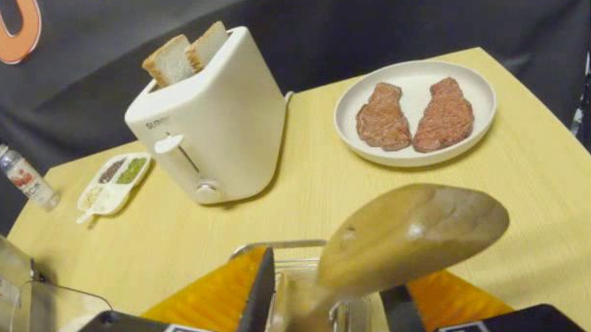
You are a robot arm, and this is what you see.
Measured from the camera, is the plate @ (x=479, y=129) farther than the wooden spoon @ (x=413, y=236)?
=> Yep
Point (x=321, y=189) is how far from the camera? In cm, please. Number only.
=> 33.3
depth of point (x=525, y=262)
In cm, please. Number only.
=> 18.4
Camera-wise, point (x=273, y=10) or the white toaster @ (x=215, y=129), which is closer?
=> white toaster @ (x=215, y=129)
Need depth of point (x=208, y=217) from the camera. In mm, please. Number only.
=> 366
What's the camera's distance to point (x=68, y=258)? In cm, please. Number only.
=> 40.2
